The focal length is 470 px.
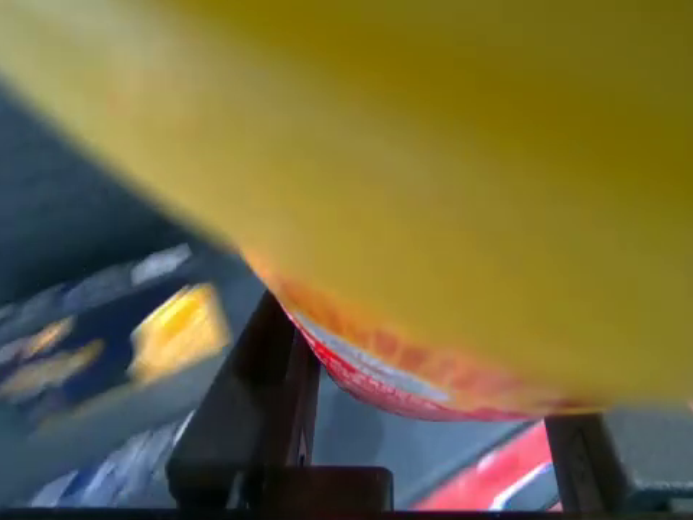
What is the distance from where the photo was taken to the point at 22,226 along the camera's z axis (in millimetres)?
398

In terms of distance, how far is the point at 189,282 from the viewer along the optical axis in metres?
0.389

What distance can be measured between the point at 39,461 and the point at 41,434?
2.6 cm

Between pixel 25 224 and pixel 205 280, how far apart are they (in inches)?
5.92

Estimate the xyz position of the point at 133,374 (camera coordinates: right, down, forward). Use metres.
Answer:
(-0.173, 0.094, 0.396)

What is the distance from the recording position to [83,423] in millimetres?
385

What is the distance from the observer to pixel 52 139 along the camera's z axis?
37.4 centimetres

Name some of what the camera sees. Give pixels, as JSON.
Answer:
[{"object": "yellow lid", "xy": [471, 172]}]

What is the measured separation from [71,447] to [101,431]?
22 millimetres

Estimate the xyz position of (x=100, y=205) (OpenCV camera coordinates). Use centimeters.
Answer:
(-21.1, -4.7, 42.2)

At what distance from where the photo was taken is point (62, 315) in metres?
0.348

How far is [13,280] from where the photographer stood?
0.414 m

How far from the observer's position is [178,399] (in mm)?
398

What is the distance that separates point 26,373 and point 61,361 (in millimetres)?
21

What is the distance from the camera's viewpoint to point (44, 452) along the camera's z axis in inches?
14.46
